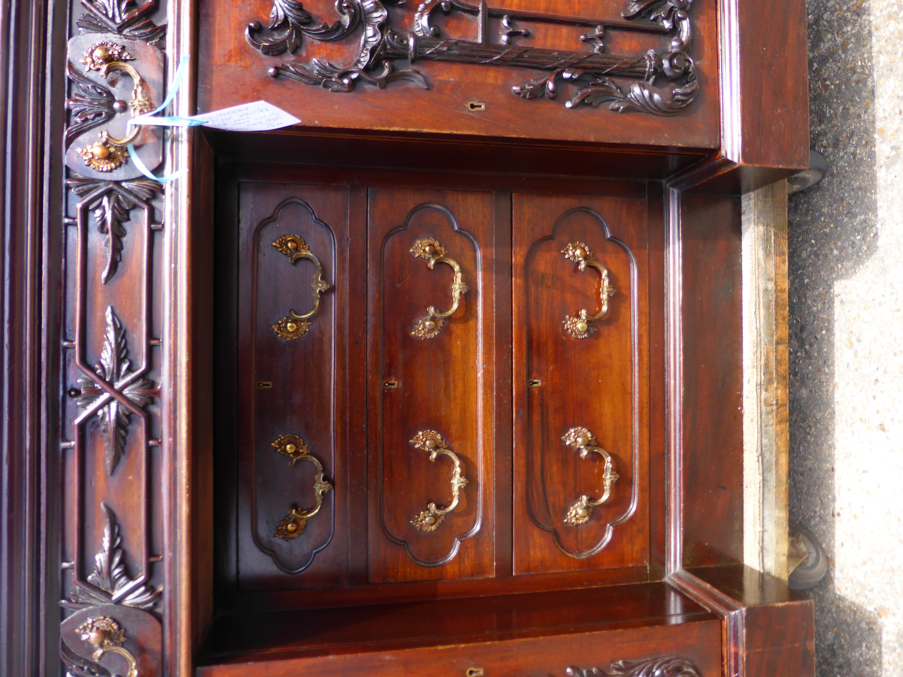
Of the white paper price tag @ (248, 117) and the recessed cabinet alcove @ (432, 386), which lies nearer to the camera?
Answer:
The white paper price tag.
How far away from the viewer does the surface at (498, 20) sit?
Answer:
Roughly 0.596 metres.
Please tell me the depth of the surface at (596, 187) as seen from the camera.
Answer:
Roughly 0.731 metres.
